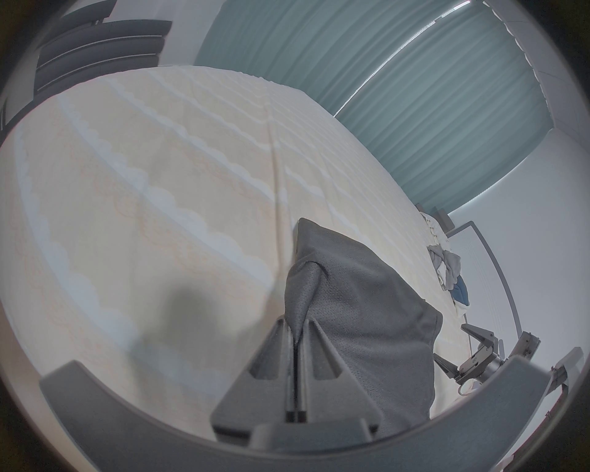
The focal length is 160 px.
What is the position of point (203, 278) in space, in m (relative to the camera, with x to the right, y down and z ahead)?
(-0.051, 0.024, 0.080)

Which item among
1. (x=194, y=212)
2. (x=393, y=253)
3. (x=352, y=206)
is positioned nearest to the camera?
(x=194, y=212)

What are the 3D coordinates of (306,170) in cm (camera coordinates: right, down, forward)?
(2.0, -9.8, 22.8)

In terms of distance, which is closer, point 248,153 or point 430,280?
point 248,153

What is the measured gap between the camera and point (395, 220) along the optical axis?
42.8 centimetres

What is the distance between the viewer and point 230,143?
15.1cm

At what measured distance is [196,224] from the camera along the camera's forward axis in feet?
0.306

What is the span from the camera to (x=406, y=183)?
4.584 feet

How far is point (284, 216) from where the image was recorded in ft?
0.487

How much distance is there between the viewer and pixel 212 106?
16.7cm

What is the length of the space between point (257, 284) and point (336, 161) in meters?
0.346

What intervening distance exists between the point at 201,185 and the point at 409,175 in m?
1.844

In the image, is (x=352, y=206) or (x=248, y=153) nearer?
(x=248, y=153)

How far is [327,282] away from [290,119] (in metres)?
0.366

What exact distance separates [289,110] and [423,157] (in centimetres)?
154.8

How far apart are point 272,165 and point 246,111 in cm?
14.1

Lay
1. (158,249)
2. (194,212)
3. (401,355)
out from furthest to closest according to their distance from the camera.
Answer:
1. (401,355)
2. (194,212)
3. (158,249)

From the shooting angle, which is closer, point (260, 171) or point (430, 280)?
point (260, 171)

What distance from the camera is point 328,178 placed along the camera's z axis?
10.36 inches

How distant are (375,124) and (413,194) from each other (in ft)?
2.778

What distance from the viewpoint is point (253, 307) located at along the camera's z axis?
3.54 inches

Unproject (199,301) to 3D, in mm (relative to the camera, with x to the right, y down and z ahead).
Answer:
(-50, 35, 73)

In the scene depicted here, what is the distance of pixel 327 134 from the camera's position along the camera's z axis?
45.4 cm
